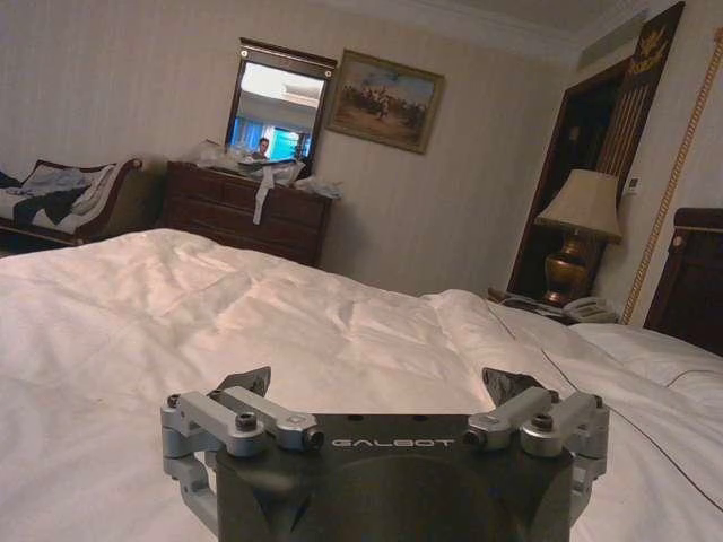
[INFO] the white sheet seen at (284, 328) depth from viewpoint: 93.4 centimetres
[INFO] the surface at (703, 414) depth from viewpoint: 79.8 centimetres
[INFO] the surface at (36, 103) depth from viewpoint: 350.1 centimetres
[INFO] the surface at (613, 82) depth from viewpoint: 286.6 centimetres
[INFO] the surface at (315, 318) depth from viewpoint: 108.5 centimetres
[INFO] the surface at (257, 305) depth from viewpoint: 105.9 centimetres
